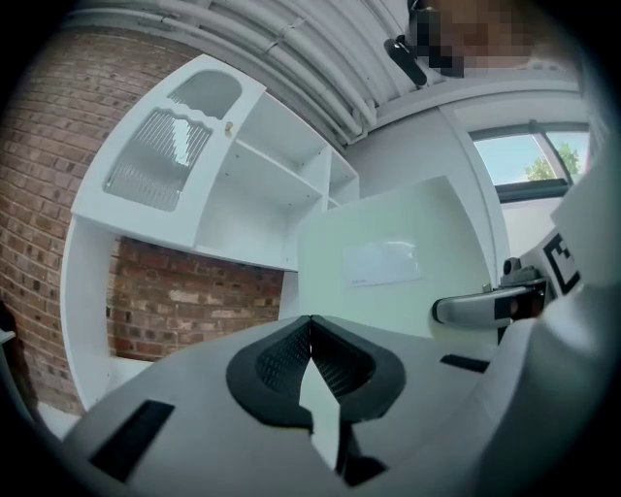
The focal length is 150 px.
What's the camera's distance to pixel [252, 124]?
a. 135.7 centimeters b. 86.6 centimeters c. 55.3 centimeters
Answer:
c
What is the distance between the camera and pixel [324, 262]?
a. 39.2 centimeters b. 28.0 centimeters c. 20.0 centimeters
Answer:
c
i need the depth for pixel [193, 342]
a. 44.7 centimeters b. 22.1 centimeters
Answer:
a
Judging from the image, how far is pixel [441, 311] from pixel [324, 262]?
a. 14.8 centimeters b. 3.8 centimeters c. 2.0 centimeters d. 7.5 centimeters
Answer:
a
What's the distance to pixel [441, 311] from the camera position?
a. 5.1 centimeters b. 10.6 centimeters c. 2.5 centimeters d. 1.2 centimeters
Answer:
b
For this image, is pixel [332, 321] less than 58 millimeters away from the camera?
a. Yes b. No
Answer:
b
